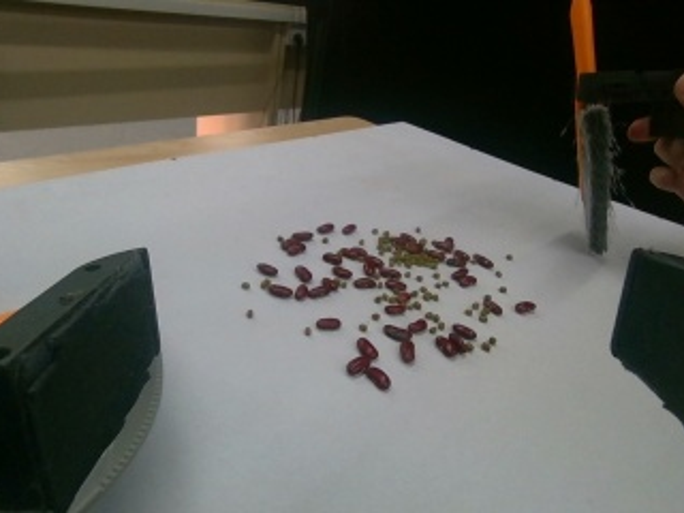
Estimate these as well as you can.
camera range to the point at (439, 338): 28 cm
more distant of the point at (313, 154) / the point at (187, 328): The point at (313, 154)
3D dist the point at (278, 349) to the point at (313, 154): 33 cm
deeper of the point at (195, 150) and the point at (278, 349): The point at (195, 150)
